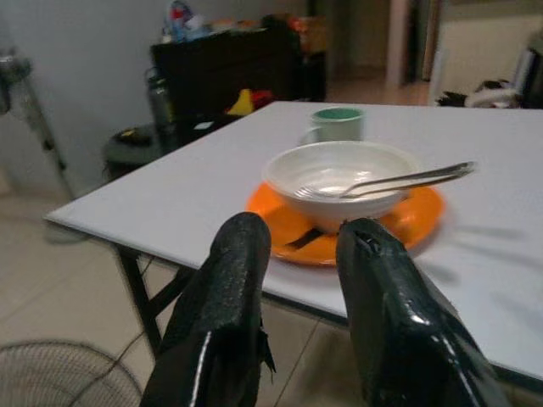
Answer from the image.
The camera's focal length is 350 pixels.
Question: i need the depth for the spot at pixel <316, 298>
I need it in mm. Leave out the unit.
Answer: 321

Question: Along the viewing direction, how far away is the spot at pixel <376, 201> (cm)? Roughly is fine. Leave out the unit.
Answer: 34

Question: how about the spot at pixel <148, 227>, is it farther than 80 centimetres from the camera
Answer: No

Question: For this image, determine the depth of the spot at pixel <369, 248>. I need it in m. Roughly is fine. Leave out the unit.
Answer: 0.08

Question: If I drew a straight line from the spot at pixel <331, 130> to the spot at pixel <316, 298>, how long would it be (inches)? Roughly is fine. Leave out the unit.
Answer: 11

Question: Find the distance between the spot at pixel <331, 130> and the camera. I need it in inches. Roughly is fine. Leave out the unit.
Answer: 20

